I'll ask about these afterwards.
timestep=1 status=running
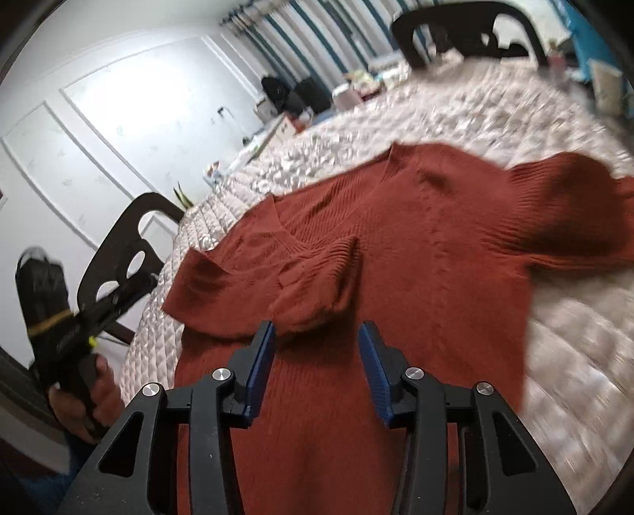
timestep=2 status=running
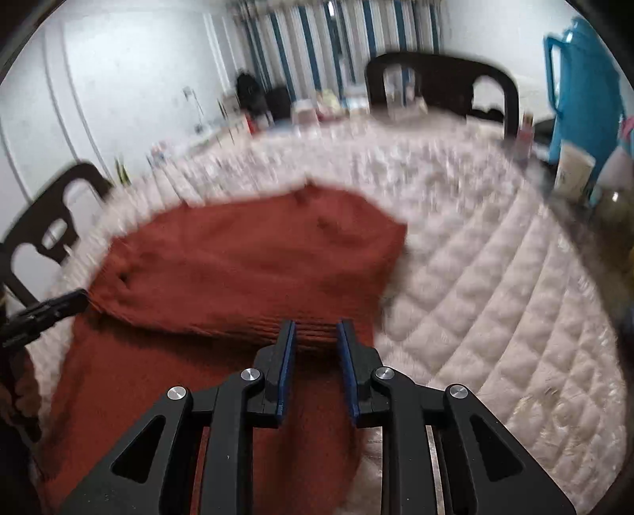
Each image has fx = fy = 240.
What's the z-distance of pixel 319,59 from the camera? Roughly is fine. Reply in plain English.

About 2862 mm.

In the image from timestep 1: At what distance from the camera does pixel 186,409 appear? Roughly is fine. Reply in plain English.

I'd estimate 62 mm.

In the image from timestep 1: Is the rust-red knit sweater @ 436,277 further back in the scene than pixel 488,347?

yes

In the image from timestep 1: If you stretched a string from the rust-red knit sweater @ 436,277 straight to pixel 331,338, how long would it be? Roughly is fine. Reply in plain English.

It comes to 79 mm.

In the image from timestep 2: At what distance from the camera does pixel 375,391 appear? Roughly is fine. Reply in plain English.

Around 74 mm.

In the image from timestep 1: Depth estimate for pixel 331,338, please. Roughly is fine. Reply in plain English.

That's 158 mm.

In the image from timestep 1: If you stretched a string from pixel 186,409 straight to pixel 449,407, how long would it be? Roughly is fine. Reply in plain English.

I'd say 87 mm.

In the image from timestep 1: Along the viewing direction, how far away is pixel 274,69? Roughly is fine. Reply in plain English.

The depth is 3114 mm.

